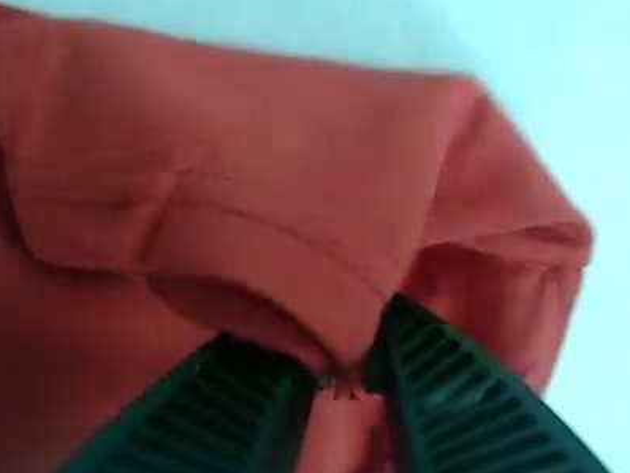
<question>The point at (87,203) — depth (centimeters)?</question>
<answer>13.6 cm</answer>
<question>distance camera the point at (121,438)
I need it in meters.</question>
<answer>0.092 m</answer>
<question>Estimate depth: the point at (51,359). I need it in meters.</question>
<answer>0.148 m</answer>
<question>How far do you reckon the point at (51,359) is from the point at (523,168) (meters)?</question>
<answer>0.100 m</answer>
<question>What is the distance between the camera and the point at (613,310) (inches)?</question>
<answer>6.7 in</answer>
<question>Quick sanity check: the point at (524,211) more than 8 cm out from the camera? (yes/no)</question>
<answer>yes</answer>
